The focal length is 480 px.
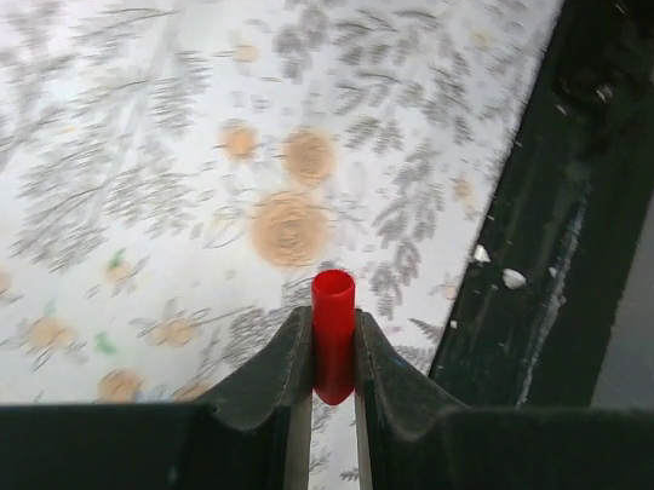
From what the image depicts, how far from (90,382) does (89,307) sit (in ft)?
0.118

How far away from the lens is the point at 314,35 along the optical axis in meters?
0.272

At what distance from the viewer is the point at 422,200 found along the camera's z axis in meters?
0.283

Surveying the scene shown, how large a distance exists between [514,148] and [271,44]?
0.539 feet

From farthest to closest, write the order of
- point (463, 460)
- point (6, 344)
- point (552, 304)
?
point (552, 304) → point (6, 344) → point (463, 460)

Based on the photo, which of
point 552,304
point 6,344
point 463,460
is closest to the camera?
point 463,460

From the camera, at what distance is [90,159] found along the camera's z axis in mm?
234

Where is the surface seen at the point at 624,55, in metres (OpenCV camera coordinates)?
(0.210, -0.134, 0.331)

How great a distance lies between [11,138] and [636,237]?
0.385m

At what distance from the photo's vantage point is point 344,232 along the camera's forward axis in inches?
10.56

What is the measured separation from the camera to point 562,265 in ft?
1.018

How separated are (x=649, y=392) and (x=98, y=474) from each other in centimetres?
39.4

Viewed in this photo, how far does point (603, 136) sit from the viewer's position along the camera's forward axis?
32.6 cm

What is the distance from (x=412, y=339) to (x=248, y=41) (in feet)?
0.622

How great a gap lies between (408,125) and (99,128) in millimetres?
168

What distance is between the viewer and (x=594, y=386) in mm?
311

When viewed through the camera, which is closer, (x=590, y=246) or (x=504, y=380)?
(x=504, y=380)

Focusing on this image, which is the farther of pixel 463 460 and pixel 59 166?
pixel 59 166

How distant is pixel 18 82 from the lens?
0.748 ft

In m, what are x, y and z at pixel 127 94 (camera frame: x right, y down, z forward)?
(-0.099, -0.075, 0.241)

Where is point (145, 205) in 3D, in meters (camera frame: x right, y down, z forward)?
(-0.090, -0.020, 0.240)

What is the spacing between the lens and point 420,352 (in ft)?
0.906

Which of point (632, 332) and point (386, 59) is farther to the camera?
point (632, 332)
